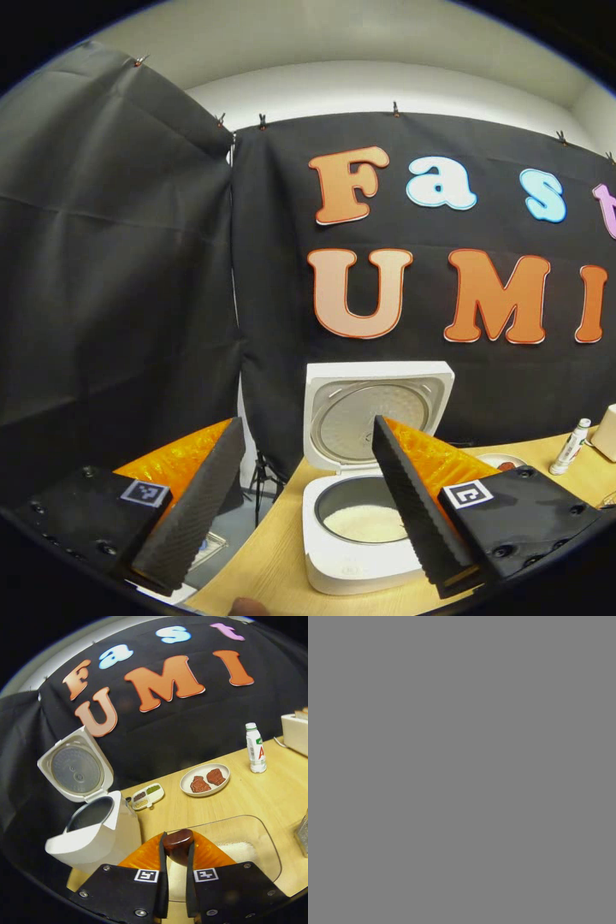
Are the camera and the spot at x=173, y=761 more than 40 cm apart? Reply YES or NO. YES.
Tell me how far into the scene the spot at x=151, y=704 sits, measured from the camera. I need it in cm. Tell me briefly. Roughly 67 cm from the viewpoint.
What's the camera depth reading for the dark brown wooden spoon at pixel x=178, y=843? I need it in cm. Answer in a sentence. Its depth is about 10 cm.
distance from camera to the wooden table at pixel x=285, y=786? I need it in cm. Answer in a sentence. The depth is 26 cm.
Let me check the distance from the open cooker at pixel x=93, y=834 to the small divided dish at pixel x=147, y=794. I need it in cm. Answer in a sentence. The distance is about 44 cm.
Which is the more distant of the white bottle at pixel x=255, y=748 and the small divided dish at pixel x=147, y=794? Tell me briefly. The small divided dish.
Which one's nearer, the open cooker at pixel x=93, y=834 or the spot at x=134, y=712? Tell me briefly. The open cooker at pixel x=93, y=834, I think.
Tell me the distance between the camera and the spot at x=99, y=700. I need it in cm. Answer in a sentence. It's about 71 cm away.
